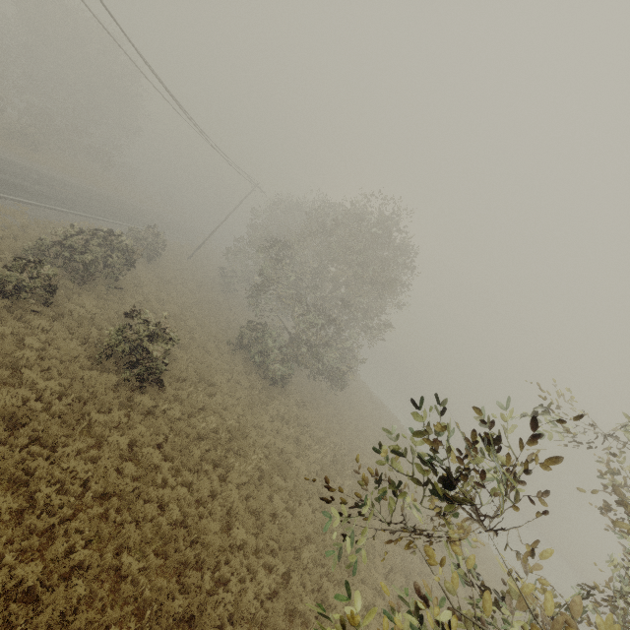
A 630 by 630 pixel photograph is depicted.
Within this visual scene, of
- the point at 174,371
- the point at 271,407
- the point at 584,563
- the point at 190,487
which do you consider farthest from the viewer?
the point at 584,563

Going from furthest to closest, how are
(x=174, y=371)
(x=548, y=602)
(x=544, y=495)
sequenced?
(x=174, y=371), (x=548, y=602), (x=544, y=495)

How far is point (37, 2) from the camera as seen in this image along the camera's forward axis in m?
30.8

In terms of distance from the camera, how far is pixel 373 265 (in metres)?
21.7

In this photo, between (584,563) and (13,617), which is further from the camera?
(584,563)

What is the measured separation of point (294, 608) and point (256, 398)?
33.3ft

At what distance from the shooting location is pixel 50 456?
27.5 ft

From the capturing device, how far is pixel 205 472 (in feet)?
36.9

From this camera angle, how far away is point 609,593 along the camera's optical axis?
111 ft

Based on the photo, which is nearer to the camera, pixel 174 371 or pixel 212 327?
pixel 174 371

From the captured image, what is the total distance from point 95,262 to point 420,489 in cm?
2608

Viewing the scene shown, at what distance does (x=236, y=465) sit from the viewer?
1221 centimetres

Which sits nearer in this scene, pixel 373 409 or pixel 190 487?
pixel 190 487

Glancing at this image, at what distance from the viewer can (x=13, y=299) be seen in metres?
12.4

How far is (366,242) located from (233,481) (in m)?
16.5

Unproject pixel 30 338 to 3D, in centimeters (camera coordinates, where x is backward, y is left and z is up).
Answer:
(-1070, 968, -79)

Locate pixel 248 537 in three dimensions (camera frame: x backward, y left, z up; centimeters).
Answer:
(-998, 210, -706)
